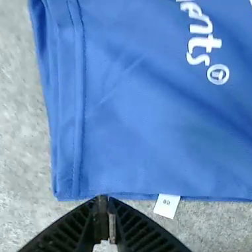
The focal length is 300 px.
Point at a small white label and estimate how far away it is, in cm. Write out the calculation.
Pixel: (167, 205)
Edges: (157, 201), (176, 208)
Size in pixels = √((176 - 157)² + (208 - 201)²) = 20 px
Physical size ≈ 1.5 cm
Distance from the camera = focal length × physical size / size in pixels = 300 × 1.5 / 20 = 22.5 cm
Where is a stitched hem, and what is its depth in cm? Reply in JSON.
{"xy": [63, 99], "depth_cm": 19.6}
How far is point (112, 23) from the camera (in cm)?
18.1
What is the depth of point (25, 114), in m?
0.200
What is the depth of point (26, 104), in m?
0.198
